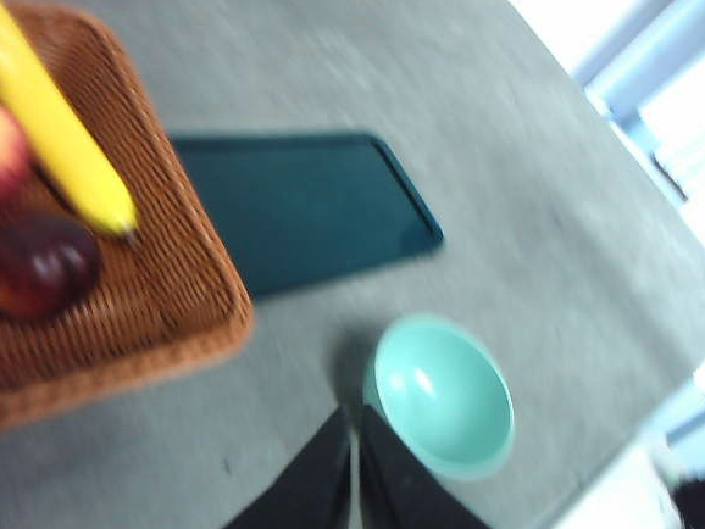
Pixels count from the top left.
How far apart are the jaw tips and the plum at pixel (38, 263), in millimeters?
Approx. 239 mm.
How far apart are the jaw tips and the basket at pixel (168, 307), in millimeters?
Approx. 277 mm.
How far apart are the jaw tips and the bowl at pixel (434, 383), in millimeters?
Approx. 350 mm.
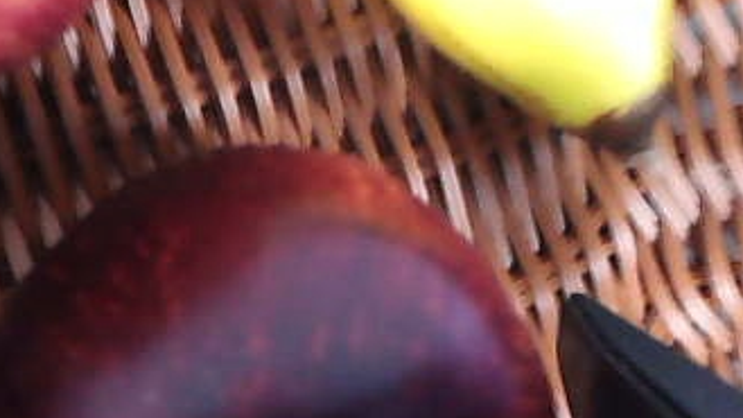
How far apart are the jaw tips and the apple at pixel (263, 407), in millimeters?
Approx. 32 mm.
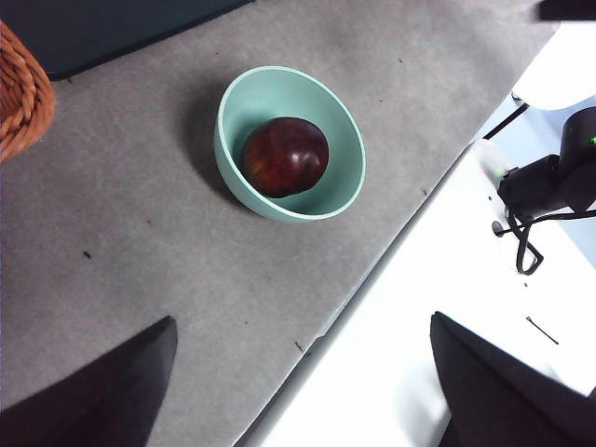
How far apart are the jaw tips and the basket at pixel (28, 101), in millimeters?
Approx. 190 mm.
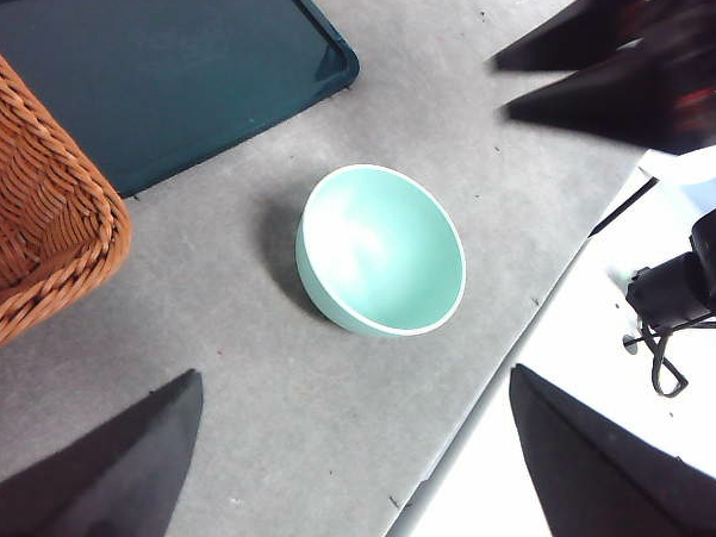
How far apart are the jaw tips and the teal bowl at pixel (379, 248), in millimeters?
Approx. 293 mm.
